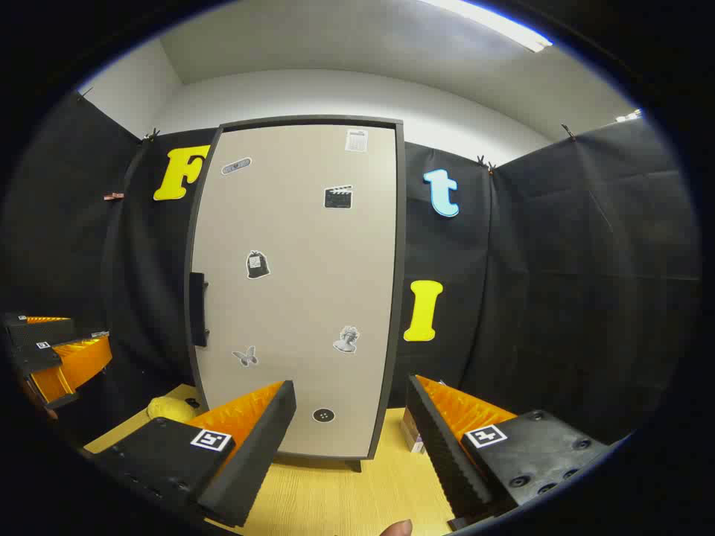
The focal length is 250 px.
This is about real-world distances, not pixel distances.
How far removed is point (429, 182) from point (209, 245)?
103.7 cm

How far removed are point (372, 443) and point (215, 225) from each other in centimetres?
58.8

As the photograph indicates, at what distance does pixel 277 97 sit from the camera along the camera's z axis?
97.7 cm

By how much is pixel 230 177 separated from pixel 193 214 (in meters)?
0.108

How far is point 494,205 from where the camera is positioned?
0.999 m

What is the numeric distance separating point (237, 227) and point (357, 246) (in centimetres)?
21.2

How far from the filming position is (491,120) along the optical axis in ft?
4.107

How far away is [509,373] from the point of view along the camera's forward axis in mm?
676

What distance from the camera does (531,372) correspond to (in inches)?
23.01

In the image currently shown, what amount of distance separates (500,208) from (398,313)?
93.9 cm

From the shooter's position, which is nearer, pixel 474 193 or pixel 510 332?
pixel 510 332

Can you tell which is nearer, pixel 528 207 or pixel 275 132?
pixel 275 132

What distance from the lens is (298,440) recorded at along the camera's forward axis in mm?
370

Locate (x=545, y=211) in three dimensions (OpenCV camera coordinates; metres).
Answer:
(0.736, -0.253, 0.697)

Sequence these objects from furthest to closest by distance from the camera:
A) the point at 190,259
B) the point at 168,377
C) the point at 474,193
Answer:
the point at 474,193, the point at 168,377, the point at 190,259

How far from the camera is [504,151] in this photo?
123.0 cm

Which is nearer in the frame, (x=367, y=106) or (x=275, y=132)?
(x=275, y=132)

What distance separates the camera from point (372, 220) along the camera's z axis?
38.5cm

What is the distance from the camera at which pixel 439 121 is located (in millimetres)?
1204

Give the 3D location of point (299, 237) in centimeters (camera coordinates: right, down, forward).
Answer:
(-9.4, -5.8, 38.0)

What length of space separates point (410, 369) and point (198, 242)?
4.118 feet

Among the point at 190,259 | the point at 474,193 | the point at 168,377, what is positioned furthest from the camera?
the point at 474,193

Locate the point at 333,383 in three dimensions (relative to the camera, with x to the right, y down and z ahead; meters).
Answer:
(-0.041, 0.231, 0.376)
